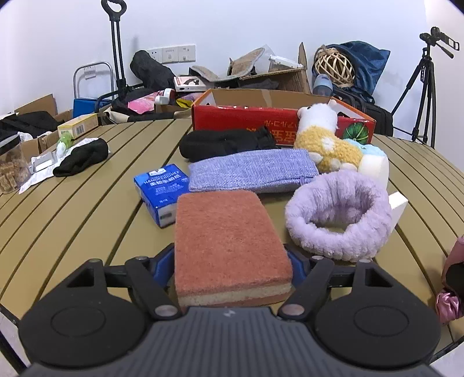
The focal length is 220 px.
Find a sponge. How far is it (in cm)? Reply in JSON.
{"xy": [231, 258], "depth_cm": 12.0}
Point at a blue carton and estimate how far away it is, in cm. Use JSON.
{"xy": [160, 187], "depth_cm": 21.0}
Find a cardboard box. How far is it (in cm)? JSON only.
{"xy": [221, 109], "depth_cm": 32.4}
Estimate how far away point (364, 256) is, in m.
0.145
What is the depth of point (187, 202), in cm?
16.9
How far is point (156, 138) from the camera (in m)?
0.411
